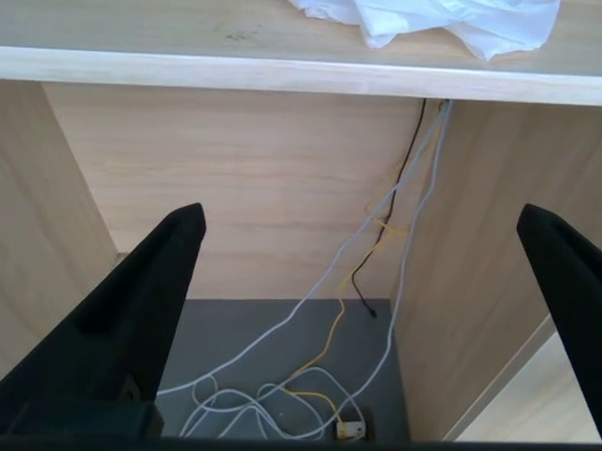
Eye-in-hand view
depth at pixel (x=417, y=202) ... 92.7 cm
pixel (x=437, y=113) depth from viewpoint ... 75.7 cm
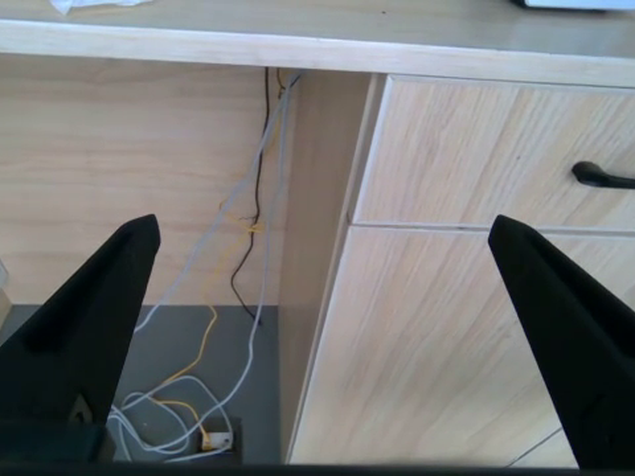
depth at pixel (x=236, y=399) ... 105.3 cm
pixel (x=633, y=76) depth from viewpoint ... 29.5 cm
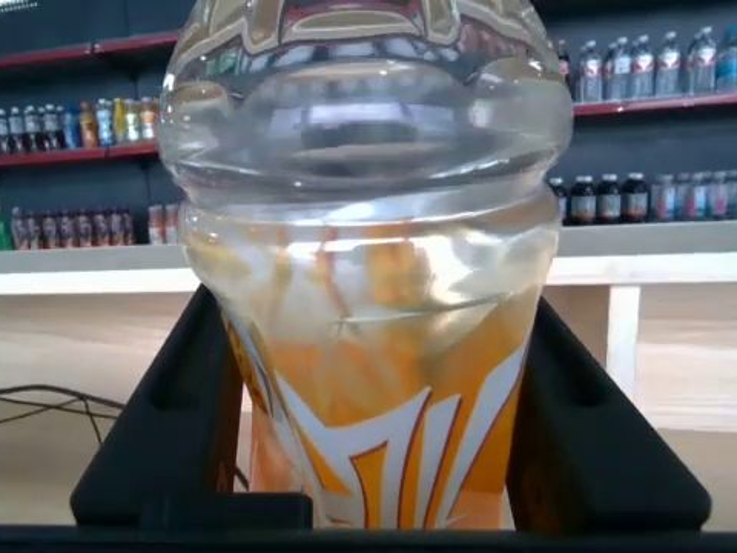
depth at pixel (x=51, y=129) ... 165.4 cm
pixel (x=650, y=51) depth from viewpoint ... 150.2 cm
